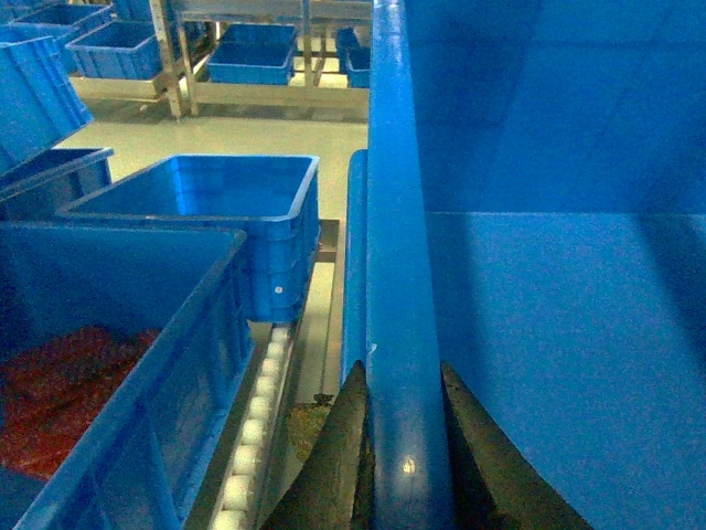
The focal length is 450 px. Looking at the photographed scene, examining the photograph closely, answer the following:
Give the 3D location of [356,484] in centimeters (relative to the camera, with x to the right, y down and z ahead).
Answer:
(-0.1, 3.2, 6.8)

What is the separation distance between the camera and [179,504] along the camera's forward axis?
0.38m

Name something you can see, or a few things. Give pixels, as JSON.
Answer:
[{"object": "empty blue crate", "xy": [222, 211]}]

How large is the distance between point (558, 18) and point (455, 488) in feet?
0.75

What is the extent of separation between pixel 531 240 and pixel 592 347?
0.09 meters

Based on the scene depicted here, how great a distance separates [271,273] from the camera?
0.62 m

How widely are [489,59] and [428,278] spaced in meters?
0.18

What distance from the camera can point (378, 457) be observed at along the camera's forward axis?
0.08 meters

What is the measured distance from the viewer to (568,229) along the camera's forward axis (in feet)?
1.06

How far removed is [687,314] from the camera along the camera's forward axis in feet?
0.95

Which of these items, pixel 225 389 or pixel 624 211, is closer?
pixel 624 211

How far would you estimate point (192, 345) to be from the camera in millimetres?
392

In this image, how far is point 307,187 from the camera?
0.72 m

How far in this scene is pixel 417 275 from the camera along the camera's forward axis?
0.10m

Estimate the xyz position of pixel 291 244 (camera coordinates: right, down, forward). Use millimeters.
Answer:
(-97, -41, 613)

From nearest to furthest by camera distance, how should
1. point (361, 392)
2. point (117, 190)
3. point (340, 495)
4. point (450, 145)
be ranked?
point (340, 495)
point (361, 392)
point (450, 145)
point (117, 190)

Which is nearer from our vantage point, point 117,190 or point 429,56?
point 429,56

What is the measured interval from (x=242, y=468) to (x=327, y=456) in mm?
420
